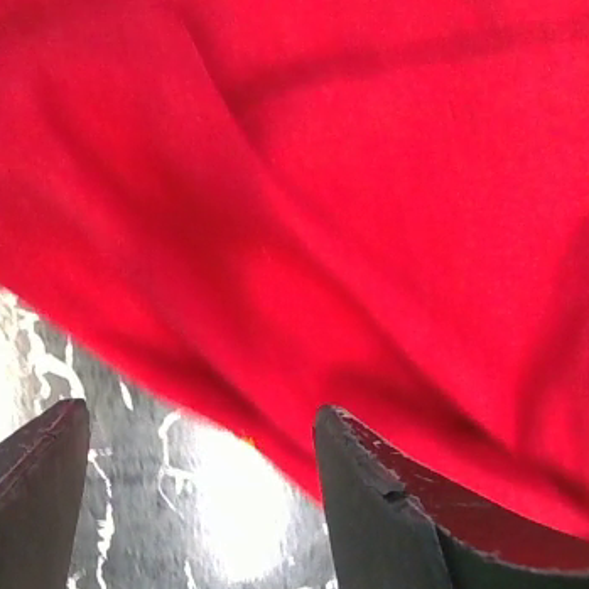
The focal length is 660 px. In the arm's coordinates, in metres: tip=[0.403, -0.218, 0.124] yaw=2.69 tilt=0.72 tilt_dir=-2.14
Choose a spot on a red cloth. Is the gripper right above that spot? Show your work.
Red cloth: pixel (412, 178)
Spot straight below the gripper: (178, 354)
Error right in the picture ~ 0.084 m
Error up in the picture ~ 0.065 m
Picture right, in the arm's axes = (cos(yaw), sin(yaw)) = (cos(2.69), sin(2.69)) = (-0.900, 0.436)
Picture up, in the arm's axes = (-sin(yaw), cos(yaw)) = (-0.436, -0.900)
Move = error right * picture right + error up * picture up = 0.084 * (-0.900, 0.436) + 0.065 * (-0.436, -0.900) = (-0.104, -0.022) m
Goal = tip + move = (0.403, -0.218) + (-0.104, -0.022) = (0.299, -0.240) m
Distance to move = sqrt((-0.104)**2 + (-0.022)**2) = 0.106 m
Lined up (within 0.02 m)? 0.106 >= 0.02, so no
